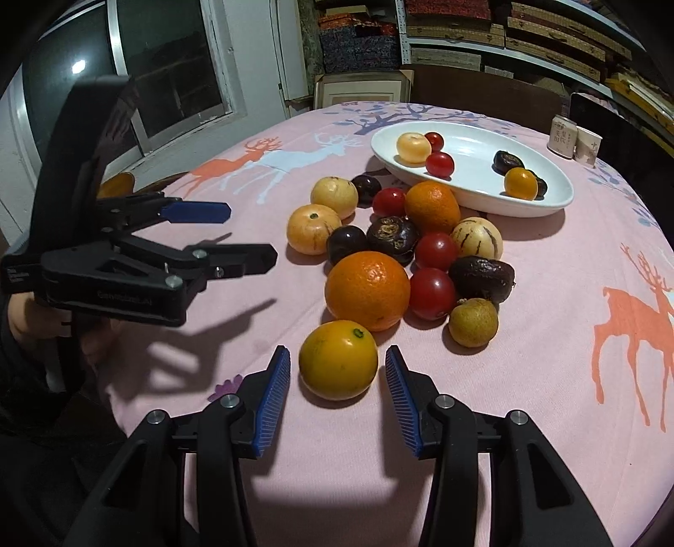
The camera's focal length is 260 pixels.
Operator: i need the depth for the surface at [432, 142]
Tell me briefly.
Robot: About 28.4 cm.
Operator: What depth would a depth sensor at the camera report for the surface at [308, 73]? Tell me briefly.
Robot: About 128.6 cm.
Operator: Say how far the surface at [265, 345] is from the surface at [308, 73]. Answer in a sentence.
Robot: I'd say 185.9 cm.
